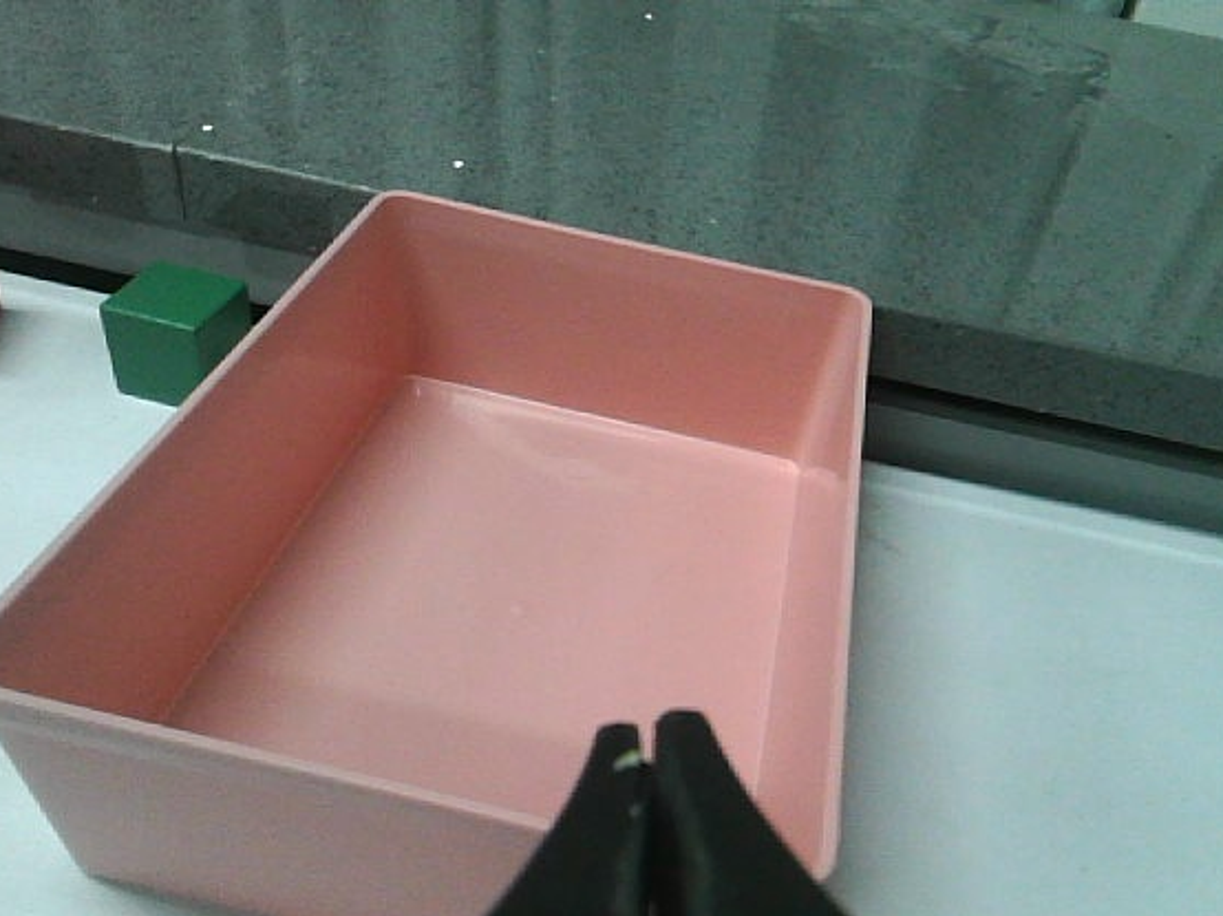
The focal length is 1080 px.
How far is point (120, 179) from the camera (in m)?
0.550
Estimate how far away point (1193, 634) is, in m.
0.517
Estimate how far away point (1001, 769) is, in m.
0.440
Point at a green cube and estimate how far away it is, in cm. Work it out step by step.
Pixel: (177, 318)
Edges: (115, 378), (217, 277)
Size in pixels = sqrt((217 - 115)^2 + (378 - 277)^2) = 144 px
Real size: about 6.9 cm
Distance from the camera = focal length * real size / size in pixels = 1080 * 6.9 / 144 = 51.8 cm
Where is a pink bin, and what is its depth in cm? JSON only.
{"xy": [511, 491], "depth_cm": 52.0}
